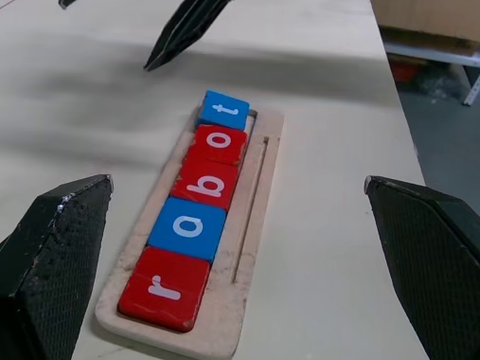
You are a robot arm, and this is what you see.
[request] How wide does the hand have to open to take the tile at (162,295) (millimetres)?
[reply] 32 millimetres
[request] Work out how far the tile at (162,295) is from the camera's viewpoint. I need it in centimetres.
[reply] 15.7 centimetres
